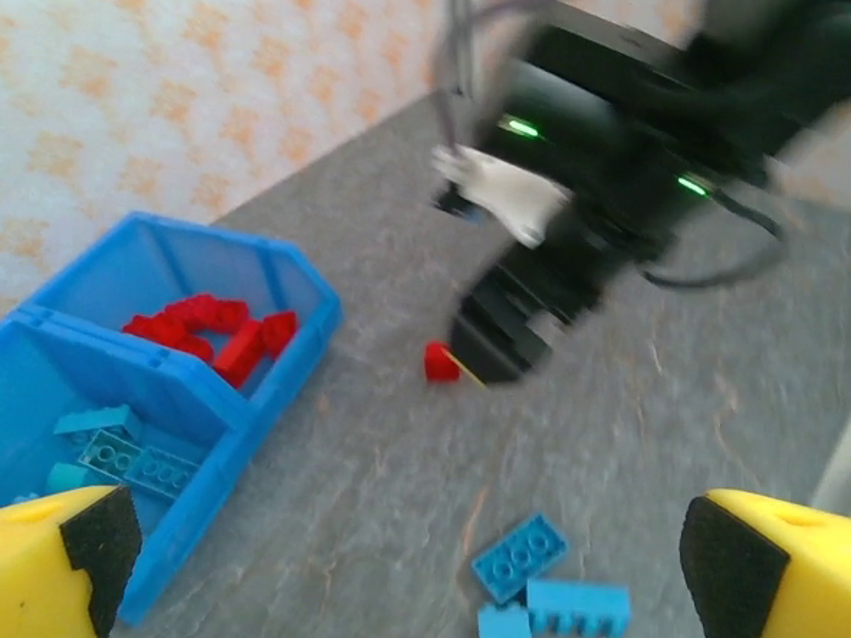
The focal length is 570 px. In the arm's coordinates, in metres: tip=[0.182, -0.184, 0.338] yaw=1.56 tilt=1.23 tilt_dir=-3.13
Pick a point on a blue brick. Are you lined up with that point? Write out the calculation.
Blue brick: at (534, 546)
Where the gripper would land if lowered vertically: below the picture
Error right in the picture ≈ 0.057 m
Error up in the picture ≈ 0.117 m
Picture right, in the arm's axes = (cos(yaw), sin(yaw)) = (cos(1.56), sin(1.56)) = (0.011, 1.000)
Picture up, in the arm's axes = (-sin(yaw), cos(yaw)) = (-1.000, 0.011)
Move = error right · picture right + error up · picture up = 0.057 · (0.011, 1.000) + 0.117 · (-1.000, 0.011) = (-0.116, 0.058) m
New position = tip + move = (0.182, -0.184) + (-0.116, 0.058) = (0.066, -0.126) m
Distance to move = √((-0.116)² + 0.058²) = 0.130 m
Lined up (within 0.02 m)? 0.130 ≥ 0.02, so no
